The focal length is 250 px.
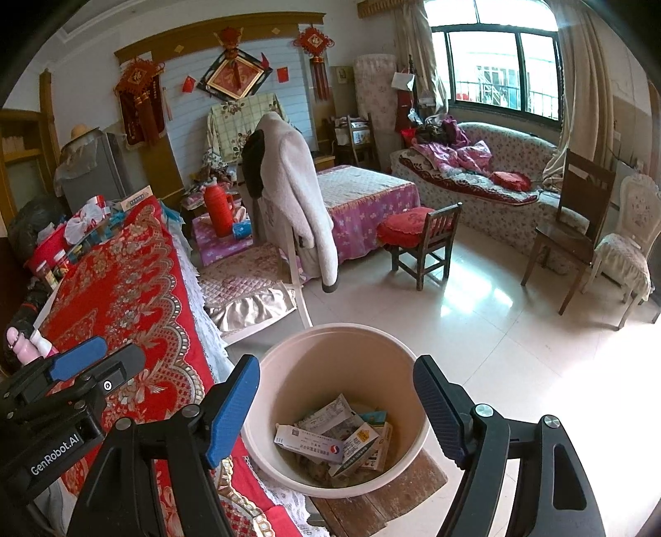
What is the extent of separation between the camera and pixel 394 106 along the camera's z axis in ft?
8.127

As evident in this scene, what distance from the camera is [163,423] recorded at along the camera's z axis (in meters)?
0.069

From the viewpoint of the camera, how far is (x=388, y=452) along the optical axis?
411mm

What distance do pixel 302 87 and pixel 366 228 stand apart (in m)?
2.345

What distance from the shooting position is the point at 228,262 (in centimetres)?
104.6

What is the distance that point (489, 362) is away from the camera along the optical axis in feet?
3.369

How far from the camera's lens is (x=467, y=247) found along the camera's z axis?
1.747 metres

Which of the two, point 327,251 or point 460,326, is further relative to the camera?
point 460,326

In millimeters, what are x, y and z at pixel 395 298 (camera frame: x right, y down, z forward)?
(360, 28, 1437)

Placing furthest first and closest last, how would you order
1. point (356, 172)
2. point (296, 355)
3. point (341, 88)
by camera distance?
point (341, 88)
point (356, 172)
point (296, 355)

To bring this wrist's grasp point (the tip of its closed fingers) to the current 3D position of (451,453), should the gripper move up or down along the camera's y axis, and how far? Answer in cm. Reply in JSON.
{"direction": "down", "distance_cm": 1.9}

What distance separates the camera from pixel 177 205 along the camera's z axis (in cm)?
235.9

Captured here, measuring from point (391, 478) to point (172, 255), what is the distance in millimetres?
716

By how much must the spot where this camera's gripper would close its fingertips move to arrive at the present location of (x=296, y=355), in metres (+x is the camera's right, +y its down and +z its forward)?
(-0.062, 0.067, 0.287)

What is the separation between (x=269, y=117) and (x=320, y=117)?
8.885ft

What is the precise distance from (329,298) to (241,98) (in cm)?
247.0

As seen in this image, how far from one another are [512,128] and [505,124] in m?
0.101

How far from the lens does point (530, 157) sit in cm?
157.9

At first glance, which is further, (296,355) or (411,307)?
(411,307)

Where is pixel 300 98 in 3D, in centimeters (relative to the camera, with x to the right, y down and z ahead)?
(-39.6, -242.5, 246.6)

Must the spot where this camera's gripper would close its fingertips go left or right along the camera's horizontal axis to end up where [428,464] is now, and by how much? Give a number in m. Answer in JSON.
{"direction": "right", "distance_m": 0.198}

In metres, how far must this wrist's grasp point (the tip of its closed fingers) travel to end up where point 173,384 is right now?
0.297

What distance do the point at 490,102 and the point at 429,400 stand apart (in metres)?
3.471

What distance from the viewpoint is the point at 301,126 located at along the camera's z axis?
8.833 feet

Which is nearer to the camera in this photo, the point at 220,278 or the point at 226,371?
the point at 226,371

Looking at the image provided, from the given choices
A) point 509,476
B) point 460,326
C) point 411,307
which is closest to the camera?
point 509,476

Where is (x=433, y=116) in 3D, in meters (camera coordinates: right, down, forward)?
(1.207, -2.110, 2.313)
